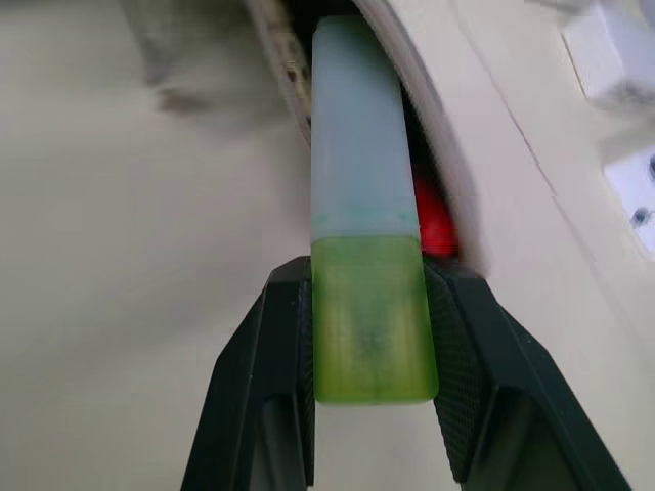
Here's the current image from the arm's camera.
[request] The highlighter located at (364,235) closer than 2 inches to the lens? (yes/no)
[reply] no
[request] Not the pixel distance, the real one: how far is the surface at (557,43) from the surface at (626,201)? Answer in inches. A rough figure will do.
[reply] about 6 inches
